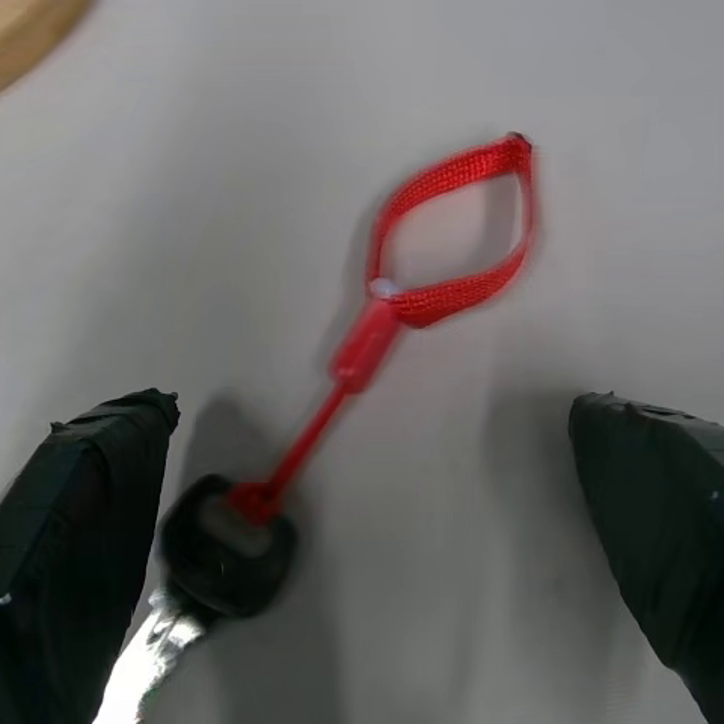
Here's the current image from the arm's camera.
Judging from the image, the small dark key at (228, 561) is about two centimetres long.
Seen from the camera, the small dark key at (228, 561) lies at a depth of ten centimetres.
